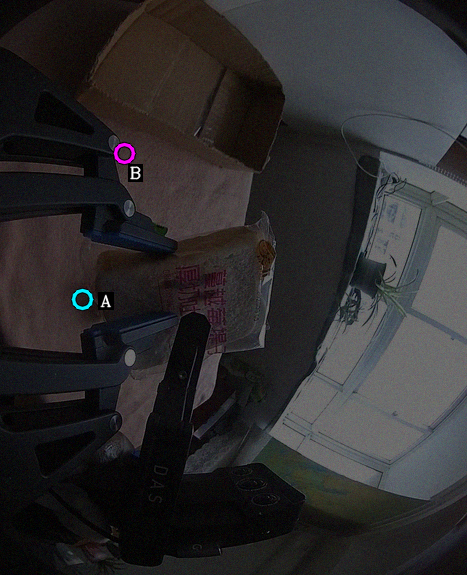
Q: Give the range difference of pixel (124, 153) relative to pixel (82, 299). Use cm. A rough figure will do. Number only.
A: -3
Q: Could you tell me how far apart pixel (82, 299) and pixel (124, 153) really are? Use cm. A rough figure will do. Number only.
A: 17
